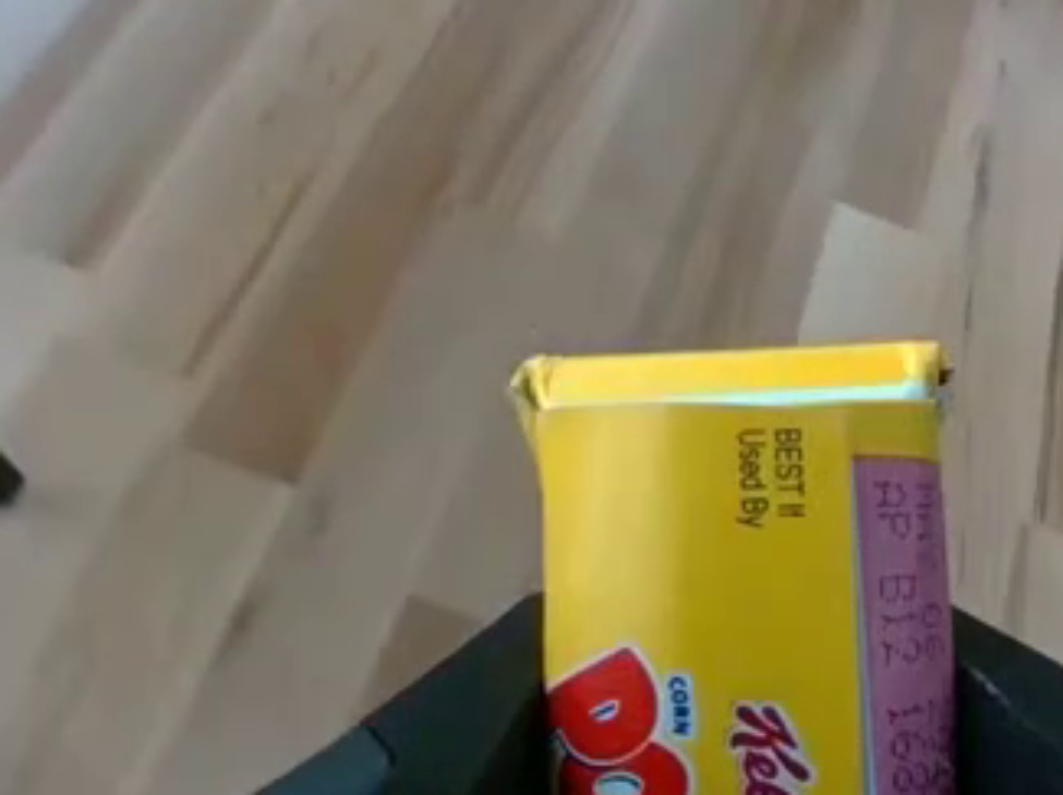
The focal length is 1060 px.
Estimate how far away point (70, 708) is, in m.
0.29
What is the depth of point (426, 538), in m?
0.32
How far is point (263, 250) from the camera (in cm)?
35.2
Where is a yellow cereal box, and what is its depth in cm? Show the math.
Position in the image: (740, 466)
Edge pixels: (552, 704), (954, 690)
Size in the image = sqrt((954 - 552)^2 + (704 - 690)^2) = 402 px
Real size ≈ 3.2 cm
Depth = focal length * real size / size in the image = 1060 * 3.2 / 402 = 8.4 cm
